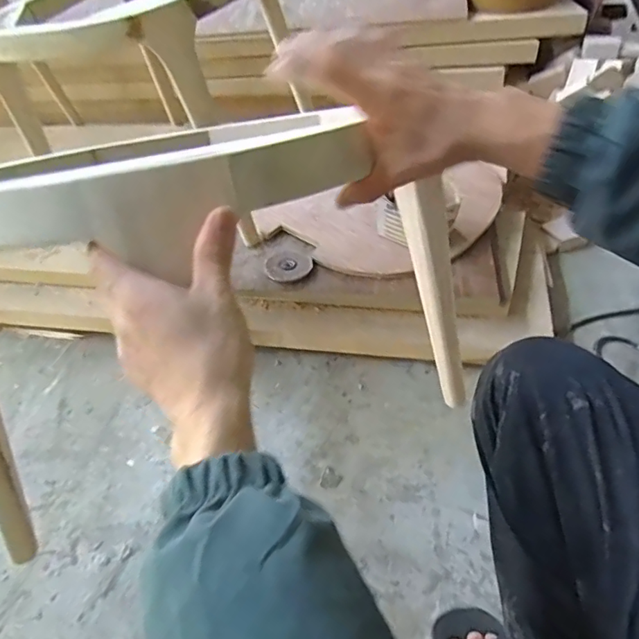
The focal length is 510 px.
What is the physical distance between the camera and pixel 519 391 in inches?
15.27

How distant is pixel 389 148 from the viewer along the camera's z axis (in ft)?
1.281

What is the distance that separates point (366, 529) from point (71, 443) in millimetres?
558

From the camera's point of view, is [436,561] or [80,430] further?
[80,430]

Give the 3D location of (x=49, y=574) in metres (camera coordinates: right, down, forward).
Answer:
(-0.400, 0.377, 0.751)

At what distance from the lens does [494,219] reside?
1.059 metres

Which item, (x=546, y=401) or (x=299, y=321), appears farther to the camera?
(x=299, y=321)

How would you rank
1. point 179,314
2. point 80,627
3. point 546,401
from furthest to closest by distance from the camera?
point 80,627, point 546,401, point 179,314

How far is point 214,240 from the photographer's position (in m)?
0.320

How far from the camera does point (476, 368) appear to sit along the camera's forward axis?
0.961 meters

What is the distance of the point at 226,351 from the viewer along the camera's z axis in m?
0.299

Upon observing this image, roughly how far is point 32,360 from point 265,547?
106.9cm

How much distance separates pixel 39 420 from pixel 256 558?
0.919 m

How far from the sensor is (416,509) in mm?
781

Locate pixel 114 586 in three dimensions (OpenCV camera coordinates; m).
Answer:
(-0.296, 0.385, 0.731)

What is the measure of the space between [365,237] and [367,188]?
25.44 inches

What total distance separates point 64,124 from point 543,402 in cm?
165.3

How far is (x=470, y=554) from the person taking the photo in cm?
72.5

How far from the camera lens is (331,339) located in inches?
39.94

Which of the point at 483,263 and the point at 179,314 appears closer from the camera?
the point at 179,314

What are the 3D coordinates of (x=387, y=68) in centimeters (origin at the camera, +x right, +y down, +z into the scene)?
(5.1, -18.9, 38.1)

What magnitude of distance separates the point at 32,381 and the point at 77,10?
0.817 meters

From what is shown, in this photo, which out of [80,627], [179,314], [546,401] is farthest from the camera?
[80,627]
